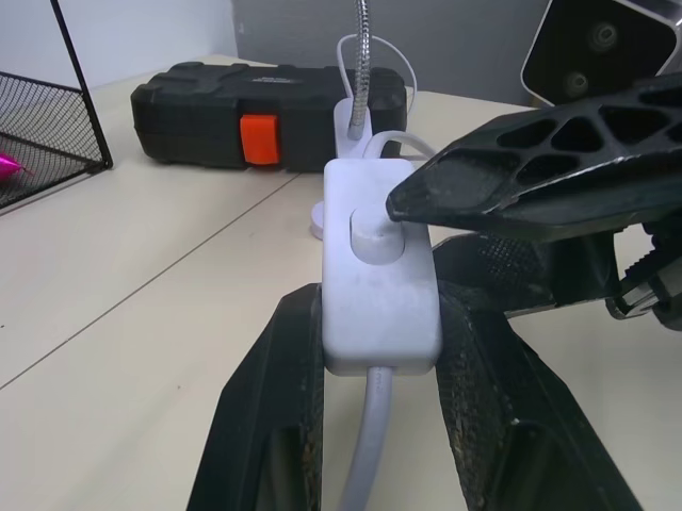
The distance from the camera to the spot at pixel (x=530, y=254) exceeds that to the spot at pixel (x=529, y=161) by 5.9cm.
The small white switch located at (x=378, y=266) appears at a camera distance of 8.4cm.
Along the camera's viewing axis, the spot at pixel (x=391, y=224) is 8.4cm out.
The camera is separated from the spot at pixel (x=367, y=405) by 7.9cm.
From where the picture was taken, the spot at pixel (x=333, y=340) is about 8.0cm away.
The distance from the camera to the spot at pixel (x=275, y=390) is 6.3cm.
